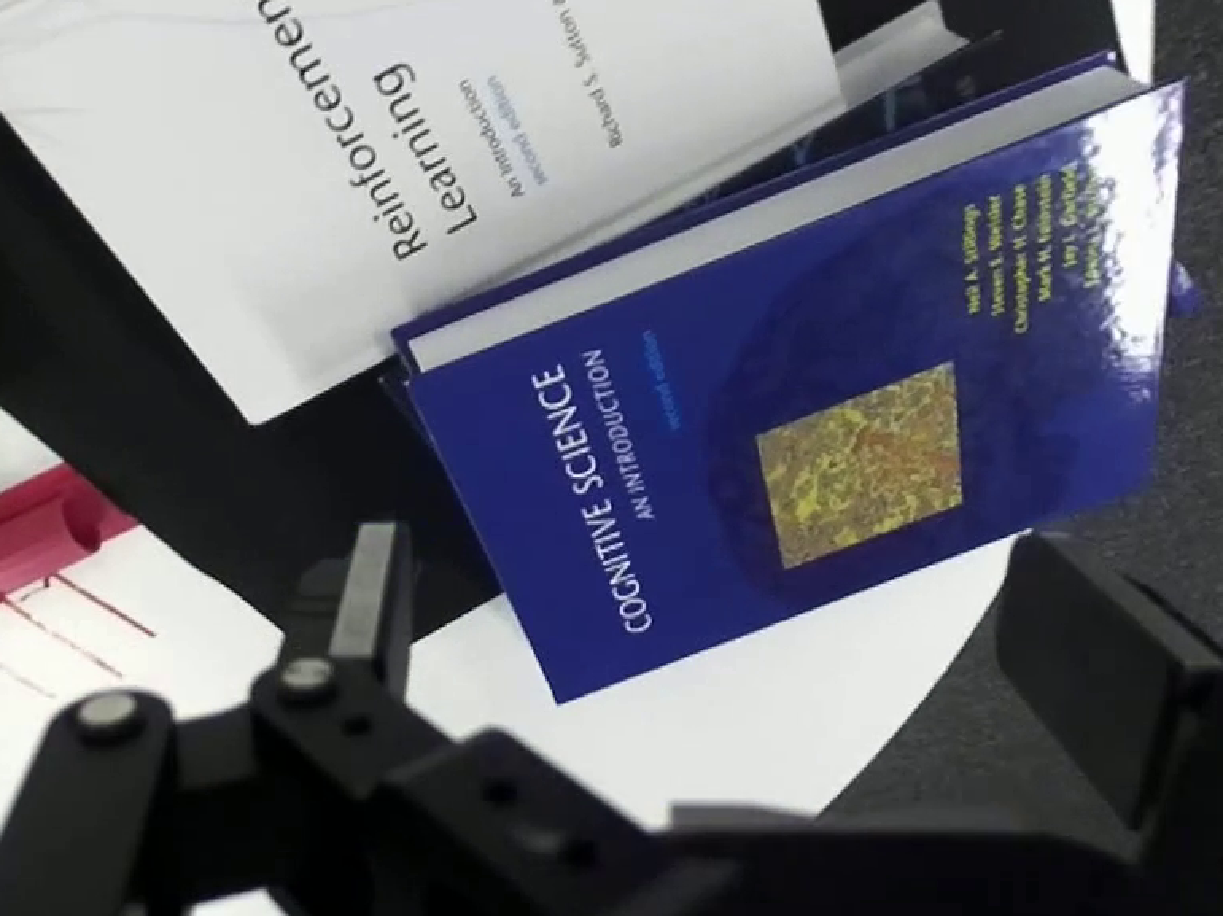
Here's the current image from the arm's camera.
### How far from the camera would you say the blue book located at (762, 411) is? In meters, please. Leave out the unit.
0.379

### I'd like the distance from the camera to the white book located at (358, 77). In meters, please. Leave out the unit.
0.333

### How long is the blue book located at (762, 411)? In meters, please. Leave out the unit.
0.257

